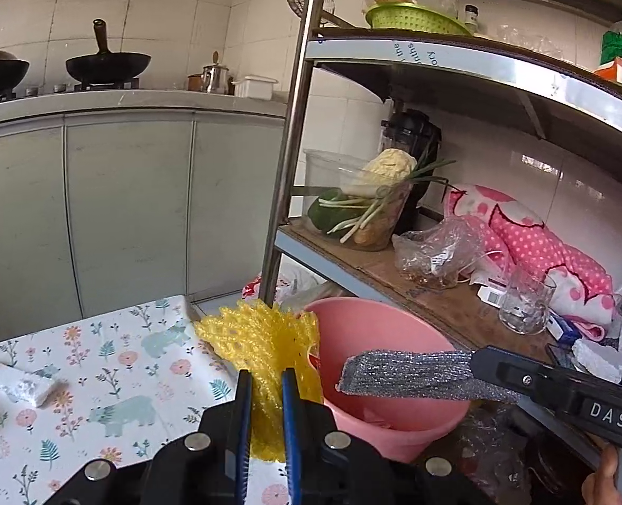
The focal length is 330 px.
Which one is more distant from the lens: the point at (249, 362) or the floral tablecloth seen at (70, 399)?
floral tablecloth seen at (70, 399)
Let me know the depth of the bucket seen at (376, 341). Answer in m. Roughly is fine. Digits only.
0.45
Need depth of the point at (332, 70) from the camera. Answer in m. Roughly is fine. Digits only.
0.61
Depth check: which is nearer the camera, the point at (143, 366) or the point at (366, 164)?
point at (143, 366)
